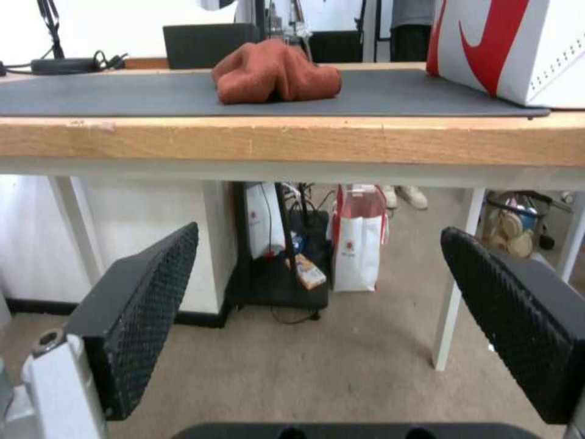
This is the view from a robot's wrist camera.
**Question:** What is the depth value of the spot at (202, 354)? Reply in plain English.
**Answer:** Depth: 108.1 cm.

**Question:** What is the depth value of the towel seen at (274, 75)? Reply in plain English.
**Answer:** Depth: 28.1 cm.

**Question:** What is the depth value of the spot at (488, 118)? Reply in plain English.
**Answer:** Depth: 23.5 cm.

